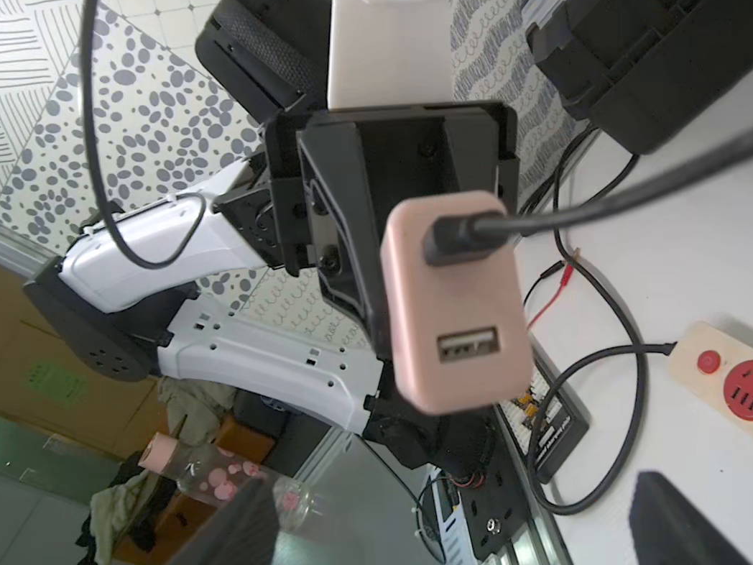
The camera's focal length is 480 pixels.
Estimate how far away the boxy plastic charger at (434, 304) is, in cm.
9.6
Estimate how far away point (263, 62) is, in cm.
25.3
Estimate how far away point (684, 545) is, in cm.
7.5
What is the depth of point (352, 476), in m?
0.752
